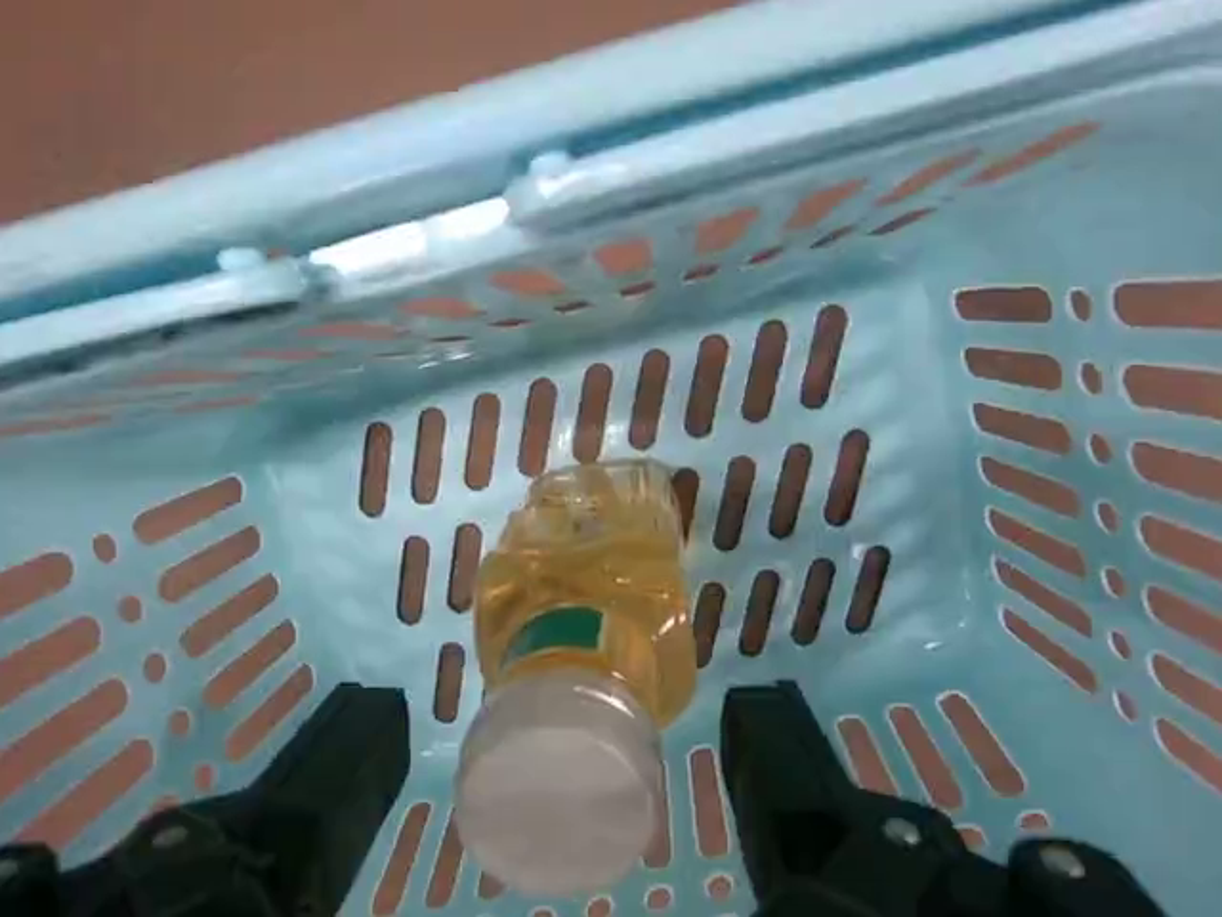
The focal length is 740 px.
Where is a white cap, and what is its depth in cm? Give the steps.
Location: (558, 784)
Endpoints: (457, 783), (661, 783)
Size in the image = 661 - 457 = 204 px
Real size: about 3.7 cm
Distance from the camera = focal length * real size / size in the image = 740 * 3.7 / 204 = 13.4 cm
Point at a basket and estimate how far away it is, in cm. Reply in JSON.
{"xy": [892, 291], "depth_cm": 26.2}
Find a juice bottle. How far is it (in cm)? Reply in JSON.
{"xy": [583, 625], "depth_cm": 16.7}
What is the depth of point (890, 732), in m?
0.269
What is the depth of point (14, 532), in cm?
18.1
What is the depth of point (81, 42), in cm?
25.6
